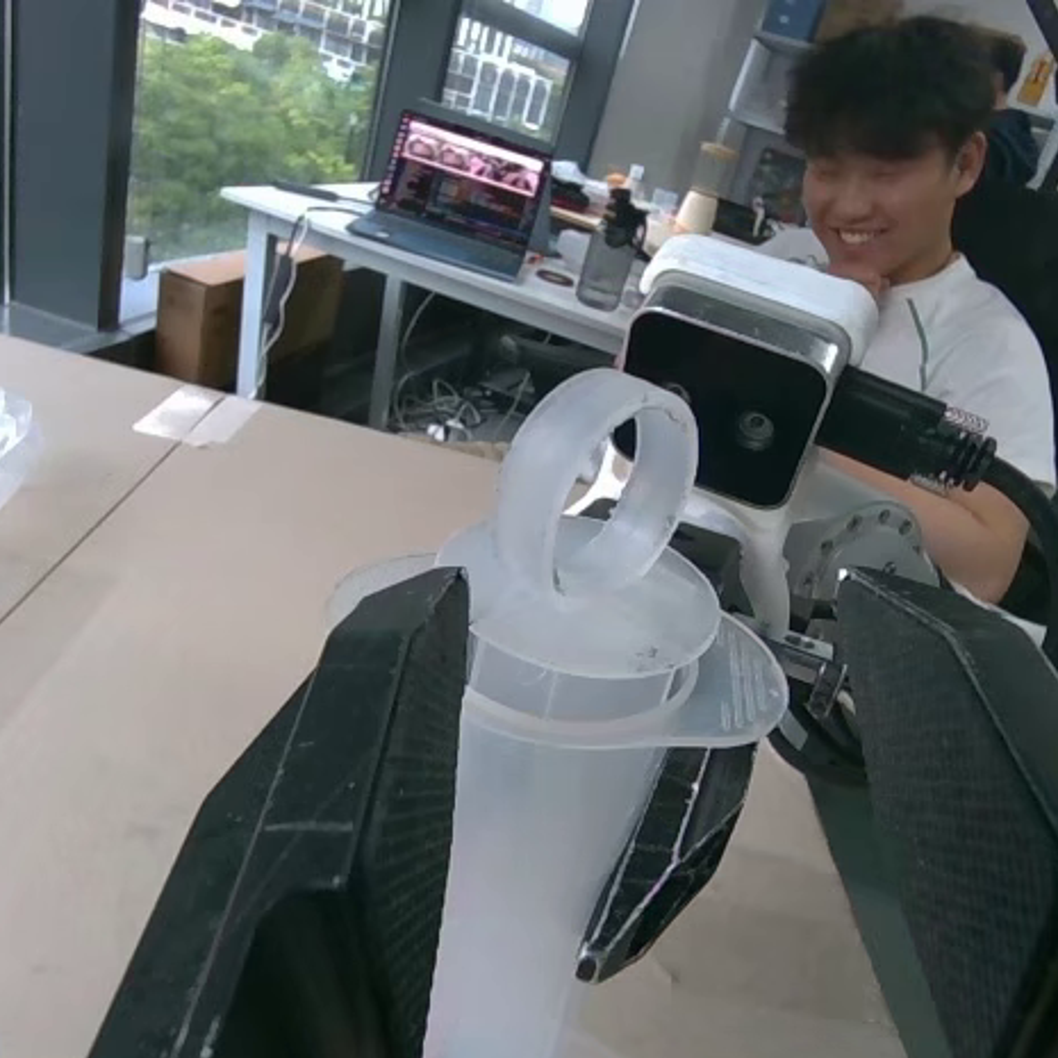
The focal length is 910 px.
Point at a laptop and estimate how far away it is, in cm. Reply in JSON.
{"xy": [463, 192], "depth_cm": 154.0}
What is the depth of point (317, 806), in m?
0.062
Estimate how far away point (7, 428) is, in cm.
44.2
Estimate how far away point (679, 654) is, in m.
0.136
